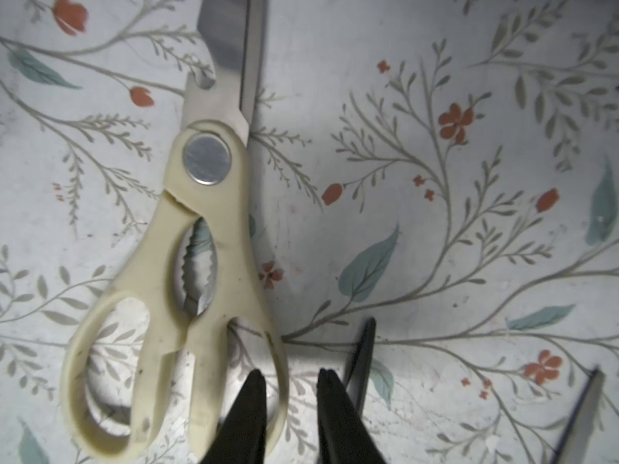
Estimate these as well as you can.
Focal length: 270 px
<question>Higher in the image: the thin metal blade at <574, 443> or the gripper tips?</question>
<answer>In the image, the gripper tips appear higher than the thin metal blade at <574, 443>.</answer>
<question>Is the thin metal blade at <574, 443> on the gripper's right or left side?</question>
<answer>Going by the photo, right.</answer>
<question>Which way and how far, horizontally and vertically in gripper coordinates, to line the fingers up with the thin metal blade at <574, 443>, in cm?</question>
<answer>Shift 12.7 cm right and 4.7 cm down.</answer>
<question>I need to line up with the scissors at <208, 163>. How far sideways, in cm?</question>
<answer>Maybe 3.1 cm left.</answer>
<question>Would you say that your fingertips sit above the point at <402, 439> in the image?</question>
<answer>Yes.</answer>
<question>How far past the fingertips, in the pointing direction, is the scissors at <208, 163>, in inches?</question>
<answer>About 1.1 in along the axis.</answer>
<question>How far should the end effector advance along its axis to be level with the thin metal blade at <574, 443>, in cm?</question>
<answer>About 0.7 cm along the axis.</answer>
